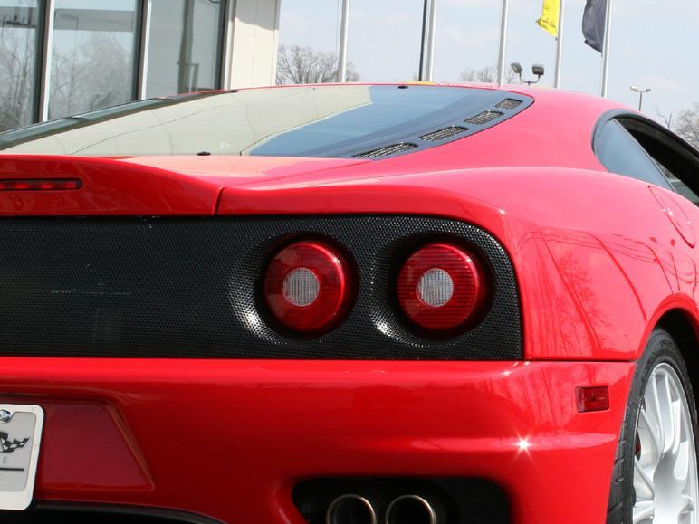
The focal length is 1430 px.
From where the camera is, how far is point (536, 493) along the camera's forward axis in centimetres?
228

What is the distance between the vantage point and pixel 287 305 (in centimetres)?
235

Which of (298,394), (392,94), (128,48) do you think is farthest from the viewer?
(128,48)

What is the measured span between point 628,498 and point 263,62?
12.3m

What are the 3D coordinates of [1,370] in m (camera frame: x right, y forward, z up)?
(-0.58, 2.39, -0.18)

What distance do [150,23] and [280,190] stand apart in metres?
10.9

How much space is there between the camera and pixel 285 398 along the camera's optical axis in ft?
7.43

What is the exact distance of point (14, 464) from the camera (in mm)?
2358

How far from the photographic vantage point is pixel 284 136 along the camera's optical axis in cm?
306

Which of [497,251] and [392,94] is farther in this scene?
[392,94]

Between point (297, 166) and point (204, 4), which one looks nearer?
point (297, 166)

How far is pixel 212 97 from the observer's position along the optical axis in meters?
3.85

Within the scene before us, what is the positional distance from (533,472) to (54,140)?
5.14ft

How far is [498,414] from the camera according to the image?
7.32 feet

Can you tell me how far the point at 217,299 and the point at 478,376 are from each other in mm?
460

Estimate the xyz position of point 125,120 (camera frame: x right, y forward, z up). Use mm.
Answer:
(-549, 3535, 346)

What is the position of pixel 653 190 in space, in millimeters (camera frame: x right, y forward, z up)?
(662, 3087, 156)

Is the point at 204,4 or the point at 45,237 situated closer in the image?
the point at 45,237

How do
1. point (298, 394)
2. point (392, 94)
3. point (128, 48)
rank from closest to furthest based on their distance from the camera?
point (298, 394) < point (392, 94) < point (128, 48)

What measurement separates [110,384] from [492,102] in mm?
1368

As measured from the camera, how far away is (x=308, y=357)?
2308 mm

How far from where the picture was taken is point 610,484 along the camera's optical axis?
95.7 inches

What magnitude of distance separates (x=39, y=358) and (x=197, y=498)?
1.19 ft
